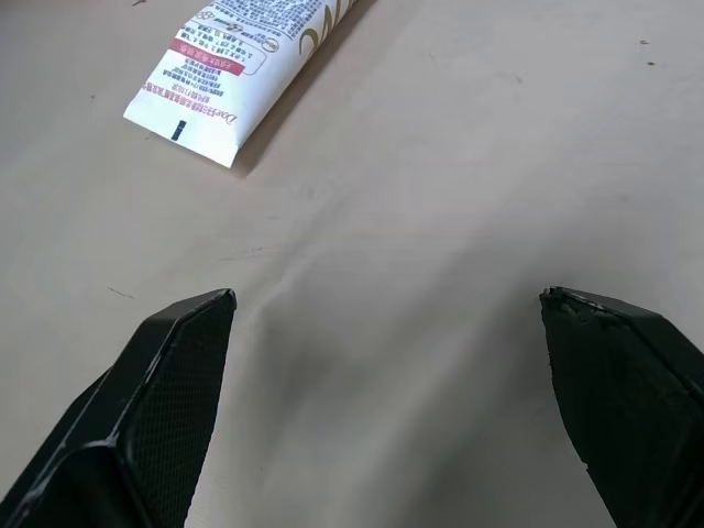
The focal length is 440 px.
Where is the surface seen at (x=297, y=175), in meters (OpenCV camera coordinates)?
(-0.016, -0.028, 0.141)

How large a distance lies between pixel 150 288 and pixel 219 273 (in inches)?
0.87

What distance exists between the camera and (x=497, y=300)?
0.363ft

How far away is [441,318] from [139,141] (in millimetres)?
130

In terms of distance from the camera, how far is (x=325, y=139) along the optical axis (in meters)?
0.15

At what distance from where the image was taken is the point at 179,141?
5.58 inches

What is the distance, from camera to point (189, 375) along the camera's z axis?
2.87 inches

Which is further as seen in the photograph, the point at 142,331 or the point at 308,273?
the point at 308,273

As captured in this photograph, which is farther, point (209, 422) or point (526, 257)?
point (526, 257)

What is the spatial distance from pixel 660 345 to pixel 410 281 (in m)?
0.06

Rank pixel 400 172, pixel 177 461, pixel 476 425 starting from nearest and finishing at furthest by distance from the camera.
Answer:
pixel 177 461 → pixel 476 425 → pixel 400 172

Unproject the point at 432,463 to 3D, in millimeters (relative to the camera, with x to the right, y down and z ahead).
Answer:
(19, 45, 96)

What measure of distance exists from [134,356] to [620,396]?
7.6 cm

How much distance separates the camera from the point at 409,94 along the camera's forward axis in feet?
0.48

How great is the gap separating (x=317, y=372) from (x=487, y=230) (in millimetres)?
60

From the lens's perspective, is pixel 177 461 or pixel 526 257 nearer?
pixel 177 461

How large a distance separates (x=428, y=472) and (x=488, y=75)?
0.12 m

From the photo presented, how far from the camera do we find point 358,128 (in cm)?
14.5

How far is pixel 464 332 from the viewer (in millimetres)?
109

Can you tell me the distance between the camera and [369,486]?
0.319ft

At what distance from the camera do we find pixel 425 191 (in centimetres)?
12.9

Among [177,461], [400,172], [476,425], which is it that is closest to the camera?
[177,461]

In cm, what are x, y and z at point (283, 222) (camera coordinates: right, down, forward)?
(-1.9, -1.2, 13.3)
